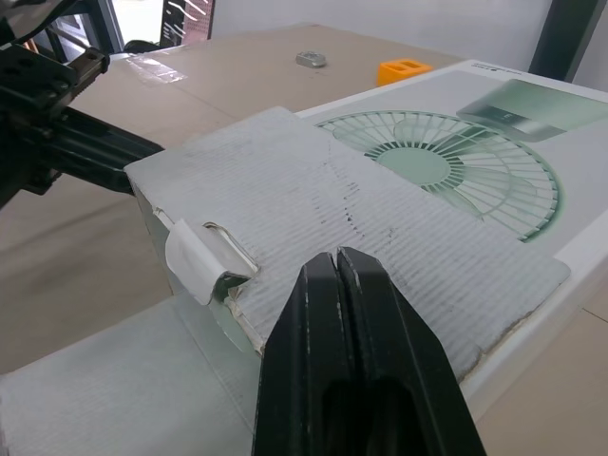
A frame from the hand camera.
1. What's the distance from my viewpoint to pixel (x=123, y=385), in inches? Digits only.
6.7
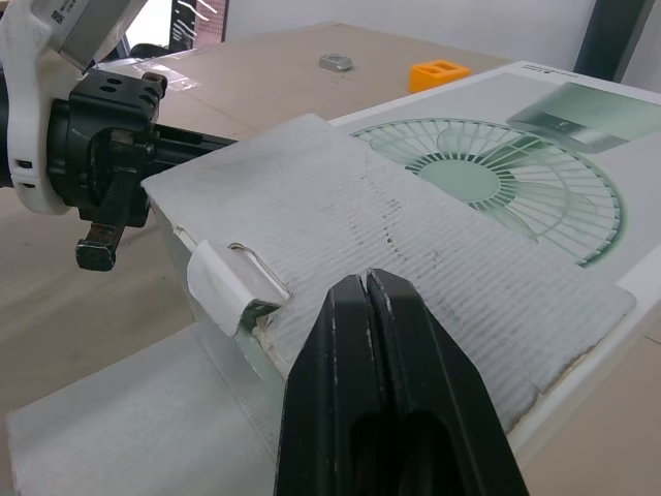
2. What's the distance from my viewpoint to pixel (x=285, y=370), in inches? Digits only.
3.9
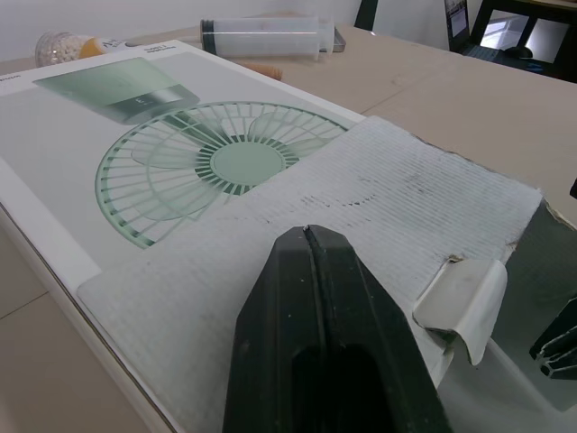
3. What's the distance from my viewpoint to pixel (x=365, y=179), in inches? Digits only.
5.5
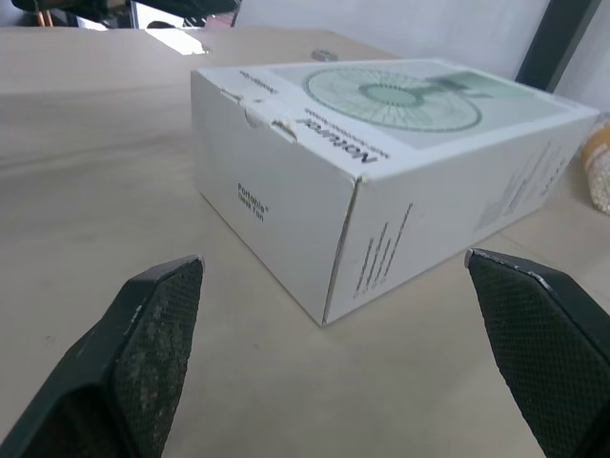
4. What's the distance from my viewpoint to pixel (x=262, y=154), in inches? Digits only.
7.2
